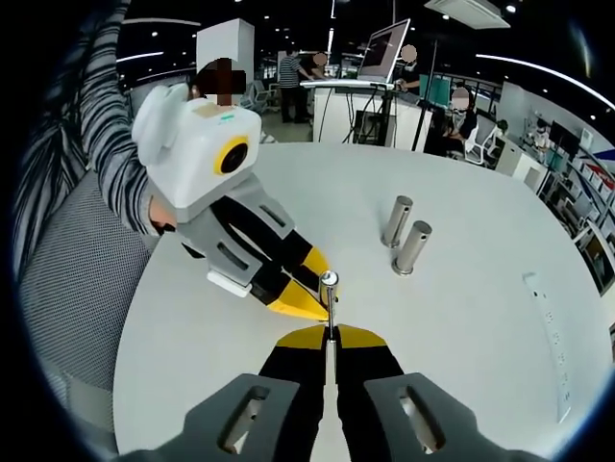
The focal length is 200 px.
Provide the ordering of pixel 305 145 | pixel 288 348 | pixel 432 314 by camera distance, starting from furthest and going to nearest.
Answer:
1. pixel 305 145
2. pixel 432 314
3. pixel 288 348

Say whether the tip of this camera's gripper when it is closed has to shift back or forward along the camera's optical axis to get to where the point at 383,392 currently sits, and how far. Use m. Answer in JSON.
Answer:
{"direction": "back", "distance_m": 0.078}

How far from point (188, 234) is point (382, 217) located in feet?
0.822

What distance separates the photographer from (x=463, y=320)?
0.555ft

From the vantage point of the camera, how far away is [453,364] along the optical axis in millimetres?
137

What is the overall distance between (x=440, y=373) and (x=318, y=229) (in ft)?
0.726

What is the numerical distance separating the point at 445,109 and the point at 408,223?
166.5 centimetres

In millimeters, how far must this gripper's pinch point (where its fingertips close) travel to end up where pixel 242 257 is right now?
74

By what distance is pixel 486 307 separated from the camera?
17.7cm

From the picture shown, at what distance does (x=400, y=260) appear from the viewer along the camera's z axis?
0.687 feet

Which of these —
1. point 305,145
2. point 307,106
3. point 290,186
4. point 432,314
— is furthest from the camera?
point 307,106

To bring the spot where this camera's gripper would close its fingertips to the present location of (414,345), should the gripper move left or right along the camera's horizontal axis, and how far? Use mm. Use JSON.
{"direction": "right", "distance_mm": 85}

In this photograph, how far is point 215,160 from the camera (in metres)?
0.095

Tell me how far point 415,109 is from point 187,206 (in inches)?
81.80

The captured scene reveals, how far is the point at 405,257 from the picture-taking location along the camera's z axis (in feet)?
0.657

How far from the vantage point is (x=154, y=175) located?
9.1 centimetres

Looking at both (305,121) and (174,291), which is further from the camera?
(305,121)

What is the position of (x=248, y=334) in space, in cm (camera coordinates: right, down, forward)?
(-6.5, 9.0, 16.2)

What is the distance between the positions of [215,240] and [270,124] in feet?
12.483

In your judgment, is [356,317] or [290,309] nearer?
[290,309]

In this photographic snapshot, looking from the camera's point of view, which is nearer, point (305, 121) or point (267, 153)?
point (267, 153)

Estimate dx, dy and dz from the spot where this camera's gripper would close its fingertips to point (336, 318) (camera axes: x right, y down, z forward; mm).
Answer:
(12, 15, 53)

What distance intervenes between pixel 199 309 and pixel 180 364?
0.064 m

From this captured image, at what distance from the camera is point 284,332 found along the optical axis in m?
0.166

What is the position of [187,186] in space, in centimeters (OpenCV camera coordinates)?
(-7.3, -2.7, 9.2)

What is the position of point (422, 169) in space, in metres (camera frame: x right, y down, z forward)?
(0.244, -0.156, 0.423)

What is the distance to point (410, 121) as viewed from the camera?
1602mm
